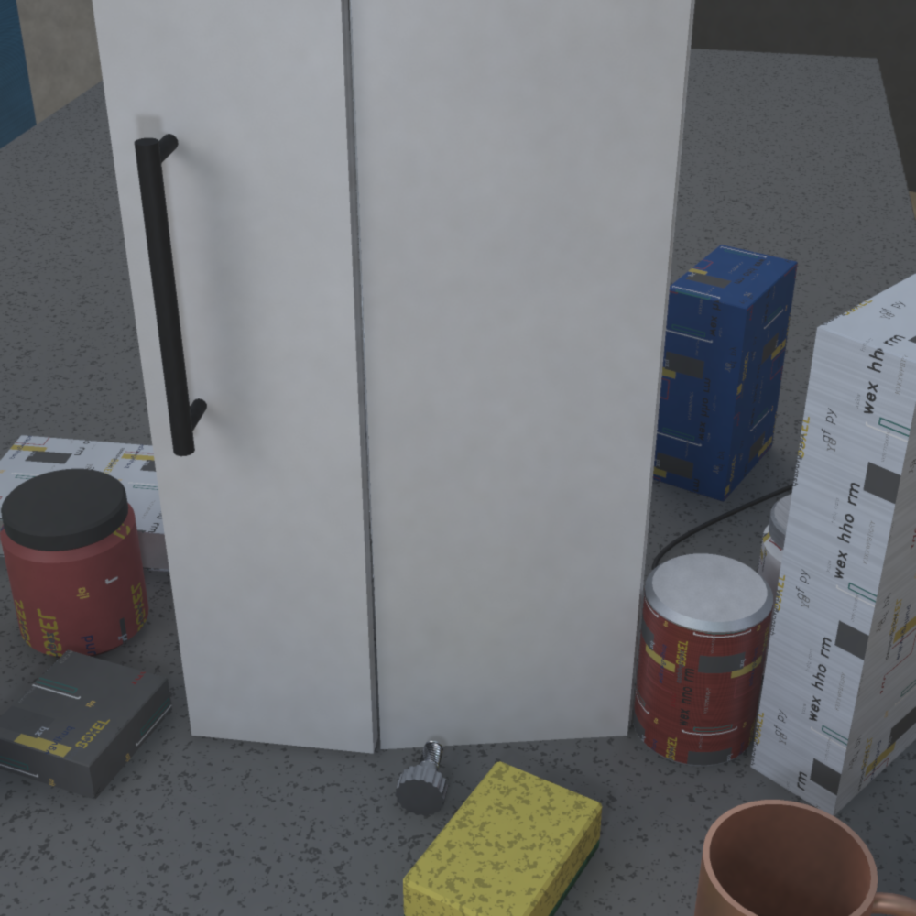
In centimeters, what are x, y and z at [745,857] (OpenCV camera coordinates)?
(14.7, 20.5, 69.8)

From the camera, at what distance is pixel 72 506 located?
878 mm

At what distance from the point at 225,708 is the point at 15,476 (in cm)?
32.1

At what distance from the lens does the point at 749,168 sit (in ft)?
5.665

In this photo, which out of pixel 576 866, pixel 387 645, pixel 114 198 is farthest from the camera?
pixel 114 198

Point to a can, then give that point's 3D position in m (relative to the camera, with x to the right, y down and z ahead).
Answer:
[701,659], at (0.138, 0.114, 0.774)

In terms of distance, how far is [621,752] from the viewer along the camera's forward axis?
83.2 cm

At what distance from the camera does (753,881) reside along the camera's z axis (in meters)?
0.709

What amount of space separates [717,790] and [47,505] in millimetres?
456

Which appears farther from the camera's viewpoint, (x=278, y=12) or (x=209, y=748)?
(x=209, y=748)

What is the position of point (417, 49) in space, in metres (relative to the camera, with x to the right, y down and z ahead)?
(-0.018, -0.184, 0.615)

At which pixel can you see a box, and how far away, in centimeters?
(722,369), 101.6 centimeters

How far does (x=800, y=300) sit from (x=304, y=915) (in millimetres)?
885

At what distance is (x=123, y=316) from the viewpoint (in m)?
1.356

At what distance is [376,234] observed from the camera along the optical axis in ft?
2.165

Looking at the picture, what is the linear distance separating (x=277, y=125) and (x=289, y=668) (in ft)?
1.068

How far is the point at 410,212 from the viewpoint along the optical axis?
0.656m

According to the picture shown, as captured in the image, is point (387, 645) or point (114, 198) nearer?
point (387, 645)

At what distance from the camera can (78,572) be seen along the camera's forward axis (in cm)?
86.6
